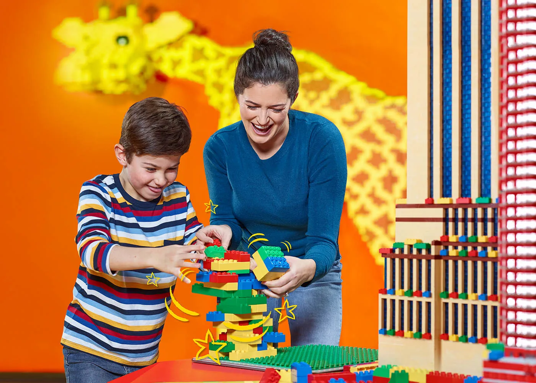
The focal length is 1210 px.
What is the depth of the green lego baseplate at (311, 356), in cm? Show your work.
Edges: (226, 360), (377, 359)
Physical size ≈ 28.5 cm
Size in the image = √((377 − 226)² + (360 − 359)²) = 151 px
Distance from the camera = focal length × physical size / size in the image = 1210 × 28.5 / 151 = 228.4 cm
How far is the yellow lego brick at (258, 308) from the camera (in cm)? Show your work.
Edges: (250, 309), (266, 307)
Physical size ≈ 3.1 cm
Size in the image = √((266 − 250)² + (309 − 307)²) = 16 px
Distance from the camera = focal length × physical size / size in the image = 1210 × 3.1 / 16 = 234.4 cm
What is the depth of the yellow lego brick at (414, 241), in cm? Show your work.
Edges: (403, 241), (422, 241)
Physical size ≈ 3.5 cm
Size in the image = 422 − 403 = 19 px
Distance from the camera = focal length × physical size / size in the image = 1210 × 3.5 / 19 = 222.9 cm
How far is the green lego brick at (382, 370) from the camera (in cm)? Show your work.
Edges: (373, 375), (392, 365)
Physical size ≈ 3.7 cm
Size in the image = √((392 − 373)² + (375 − 365)²) = 21 px
Distance from the camera = focal length × physical size / size in the image = 1210 × 3.7 / 21 = 213.2 cm
